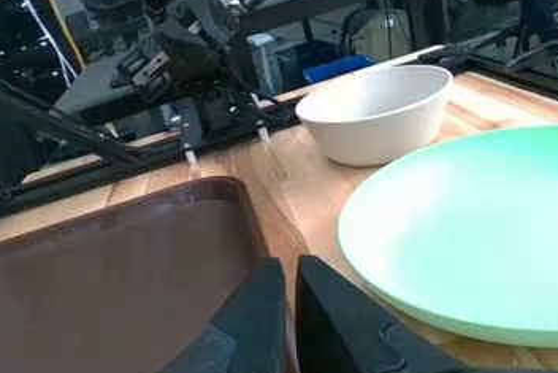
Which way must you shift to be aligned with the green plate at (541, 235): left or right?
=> right
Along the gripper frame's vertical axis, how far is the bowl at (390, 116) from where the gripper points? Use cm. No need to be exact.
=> 5 cm down
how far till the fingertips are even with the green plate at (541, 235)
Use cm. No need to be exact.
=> 23 cm
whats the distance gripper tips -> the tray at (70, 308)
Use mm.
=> 399 mm
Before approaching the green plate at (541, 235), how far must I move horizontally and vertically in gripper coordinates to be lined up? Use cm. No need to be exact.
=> 21 cm to the right, then 10 cm down
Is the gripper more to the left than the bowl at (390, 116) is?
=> yes
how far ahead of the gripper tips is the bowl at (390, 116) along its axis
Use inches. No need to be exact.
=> 16 in
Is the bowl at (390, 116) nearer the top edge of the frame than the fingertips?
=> yes
